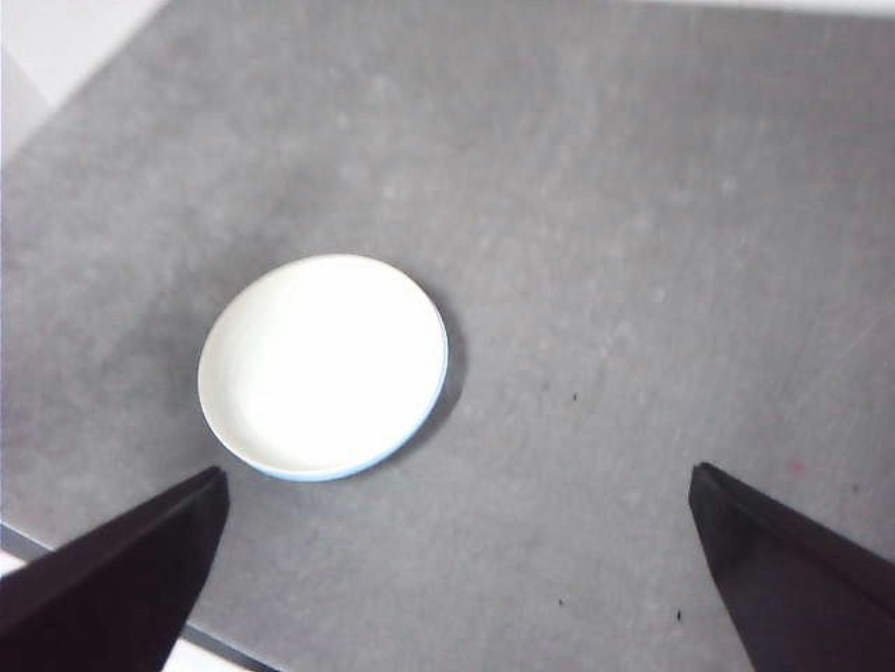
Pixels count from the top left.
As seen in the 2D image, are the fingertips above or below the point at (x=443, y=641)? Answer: In the 2D image, the fingertips are above the point at (x=443, y=641).
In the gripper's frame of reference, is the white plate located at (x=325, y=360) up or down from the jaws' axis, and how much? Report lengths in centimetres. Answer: Move 14.4 centimetres down.
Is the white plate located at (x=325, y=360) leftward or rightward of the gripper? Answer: Confirmed: left.
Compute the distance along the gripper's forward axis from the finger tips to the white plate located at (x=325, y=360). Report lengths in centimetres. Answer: 39.0 centimetres in the pointing direction.
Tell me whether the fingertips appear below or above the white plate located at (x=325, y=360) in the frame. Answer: In the frame, the fingertips are below the white plate located at (x=325, y=360).
